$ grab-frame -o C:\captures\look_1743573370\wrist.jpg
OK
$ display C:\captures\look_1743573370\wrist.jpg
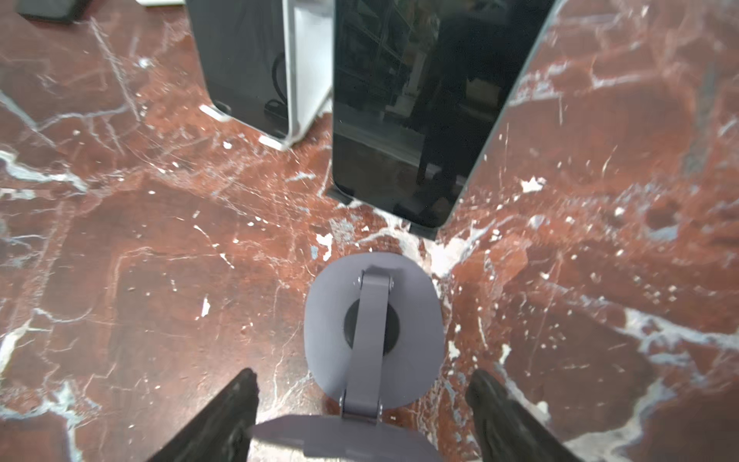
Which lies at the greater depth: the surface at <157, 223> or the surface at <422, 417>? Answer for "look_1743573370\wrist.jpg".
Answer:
the surface at <157, 223>
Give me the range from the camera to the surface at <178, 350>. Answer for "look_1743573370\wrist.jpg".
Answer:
0.164 meters
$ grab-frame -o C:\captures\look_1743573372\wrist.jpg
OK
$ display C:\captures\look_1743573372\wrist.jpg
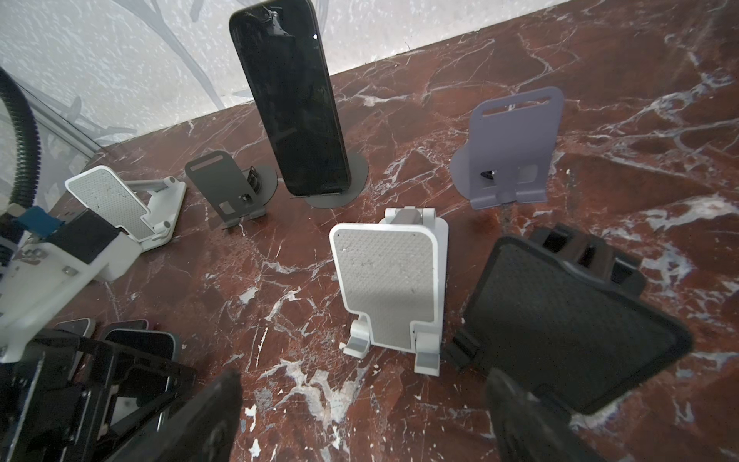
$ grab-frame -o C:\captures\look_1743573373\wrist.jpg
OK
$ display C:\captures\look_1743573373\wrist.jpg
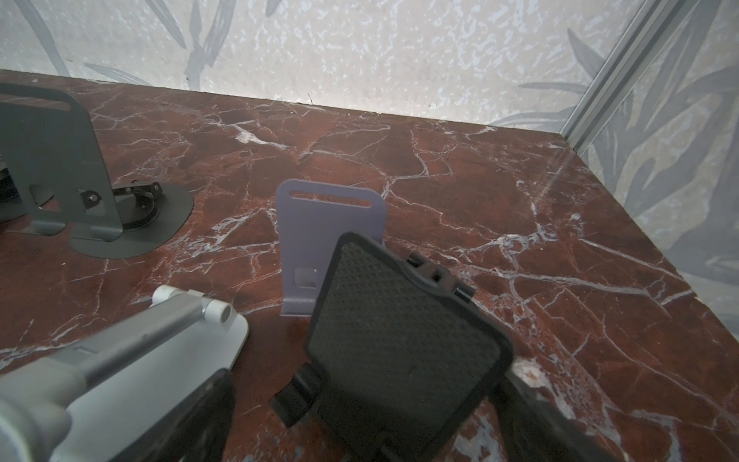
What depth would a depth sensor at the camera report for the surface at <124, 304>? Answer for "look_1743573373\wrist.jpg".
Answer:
0.174 meters
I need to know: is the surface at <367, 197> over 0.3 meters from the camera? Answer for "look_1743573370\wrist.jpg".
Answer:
no
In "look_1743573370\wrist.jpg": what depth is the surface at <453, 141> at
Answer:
0.109 meters
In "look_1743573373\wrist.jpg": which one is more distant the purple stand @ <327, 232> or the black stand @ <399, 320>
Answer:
the purple stand
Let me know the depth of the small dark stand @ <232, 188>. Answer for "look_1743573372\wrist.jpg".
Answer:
0.306 meters
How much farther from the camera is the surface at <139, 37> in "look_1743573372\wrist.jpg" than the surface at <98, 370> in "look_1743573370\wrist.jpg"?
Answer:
0.293 meters
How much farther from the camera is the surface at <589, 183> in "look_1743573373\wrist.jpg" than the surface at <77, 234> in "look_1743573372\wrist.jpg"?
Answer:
0.139 meters
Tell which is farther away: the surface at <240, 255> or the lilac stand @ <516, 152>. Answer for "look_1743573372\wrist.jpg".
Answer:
the surface at <240, 255>
